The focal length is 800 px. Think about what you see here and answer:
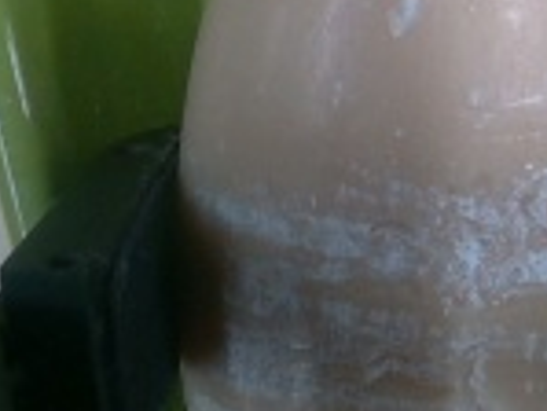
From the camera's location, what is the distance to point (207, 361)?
3.16 inches

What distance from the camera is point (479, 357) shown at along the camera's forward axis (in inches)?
2.65

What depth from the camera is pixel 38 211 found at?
0.304 ft

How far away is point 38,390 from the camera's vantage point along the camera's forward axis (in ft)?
0.218

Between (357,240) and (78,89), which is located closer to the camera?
(357,240)

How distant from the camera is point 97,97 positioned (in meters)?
0.095

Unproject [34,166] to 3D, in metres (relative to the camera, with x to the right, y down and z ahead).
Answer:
(-0.026, -0.004, 0.091)

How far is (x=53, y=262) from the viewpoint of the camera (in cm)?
6.5

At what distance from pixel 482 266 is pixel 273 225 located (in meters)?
0.018

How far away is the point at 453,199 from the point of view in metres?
0.063

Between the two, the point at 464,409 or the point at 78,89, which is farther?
the point at 78,89

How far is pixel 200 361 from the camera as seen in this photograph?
0.081 metres

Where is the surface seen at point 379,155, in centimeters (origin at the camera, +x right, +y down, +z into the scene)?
(0.9, -0.4, 6.4)

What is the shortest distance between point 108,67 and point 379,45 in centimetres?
4.5

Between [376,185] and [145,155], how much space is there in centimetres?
3.1

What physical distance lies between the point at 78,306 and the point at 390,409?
0.028 meters

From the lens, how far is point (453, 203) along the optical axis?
64 mm

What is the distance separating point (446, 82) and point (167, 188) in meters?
0.031

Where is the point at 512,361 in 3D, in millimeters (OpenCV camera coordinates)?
(21, 13, 67)
